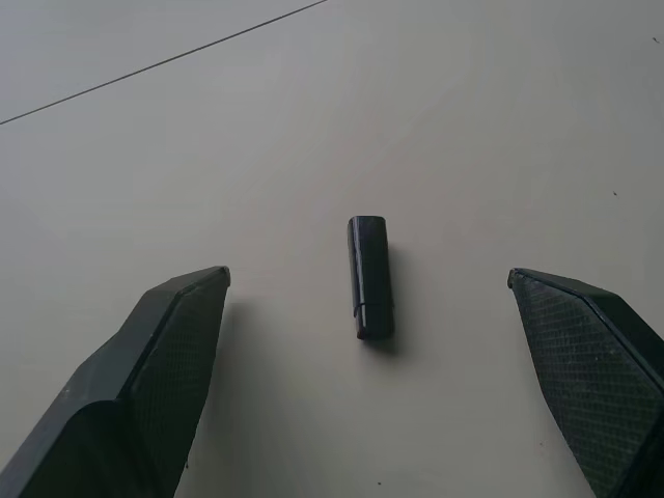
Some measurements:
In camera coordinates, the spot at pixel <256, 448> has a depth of 8.6cm.
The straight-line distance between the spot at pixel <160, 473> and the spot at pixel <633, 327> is 7.9cm.
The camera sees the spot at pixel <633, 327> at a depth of 6.5cm.
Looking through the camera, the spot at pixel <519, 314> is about 10.5cm away.
